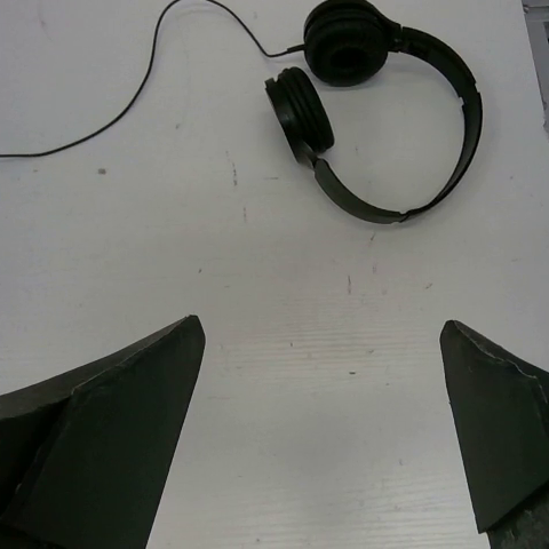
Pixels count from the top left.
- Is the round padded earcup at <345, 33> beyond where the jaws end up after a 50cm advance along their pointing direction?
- No.
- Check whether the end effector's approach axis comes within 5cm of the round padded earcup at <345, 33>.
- Yes.
